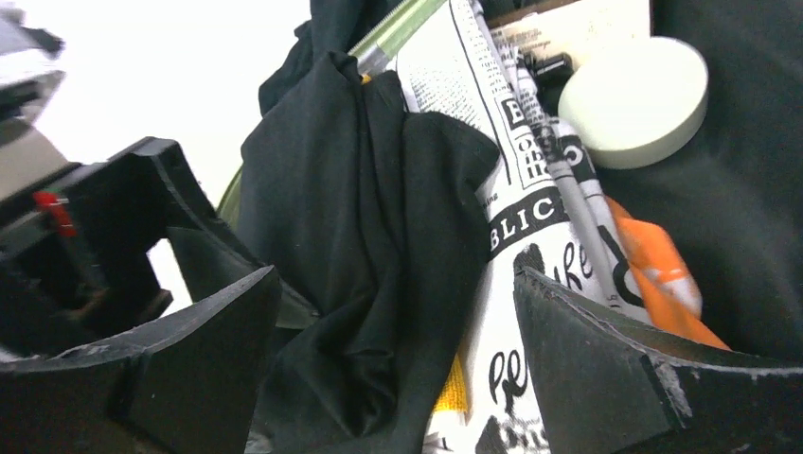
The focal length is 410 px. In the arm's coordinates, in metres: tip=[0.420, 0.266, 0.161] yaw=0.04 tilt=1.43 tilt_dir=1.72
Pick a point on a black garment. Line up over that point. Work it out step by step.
Black garment: at (364, 219)
Spot straight below the gripper: (459, 308)
Gap right in the image ≈ -0.038 m
Gap up in the image ≈ 0.048 m
Image right, in the arm's axes = (cos(yaw), sin(yaw)) = (cos(0.04), sin(0.04)) = (0.999, 0.040)
Image up, in the arm's axes = (-sin(yaw), cos(yaw)) = (-0.040, 0.999)
Move = gap right × image right + gap up × image up = -0.038 × (0.999, 0.040) + 0.048 × (-0.040, 0.999) = (-0.040, 0.046) m
New position = tip + move = (0.420, 0.266) + (-0.040, 0.046) = (0.380, 0.312) m
Distance to move = √((-0.040)² + 0.046²) = 0.061 m
Lined up already (within 0.02 m)? 0.061 ≥ 0.02, so no
